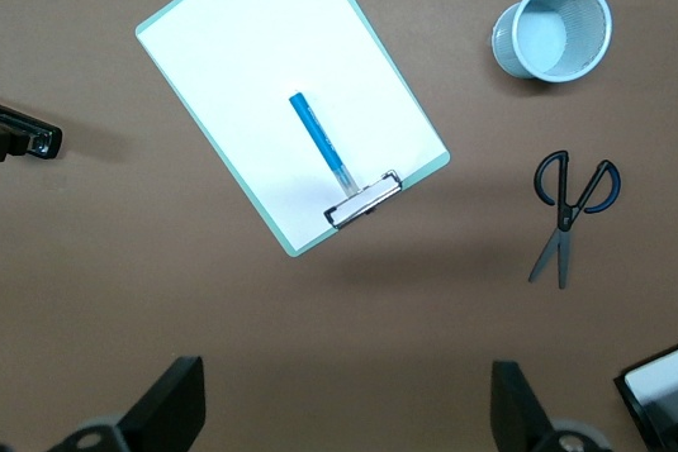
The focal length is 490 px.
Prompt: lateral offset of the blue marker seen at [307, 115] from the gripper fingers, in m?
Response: 0.070 to the left

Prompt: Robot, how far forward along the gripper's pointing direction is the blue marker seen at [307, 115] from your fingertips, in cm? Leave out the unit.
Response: 38.7

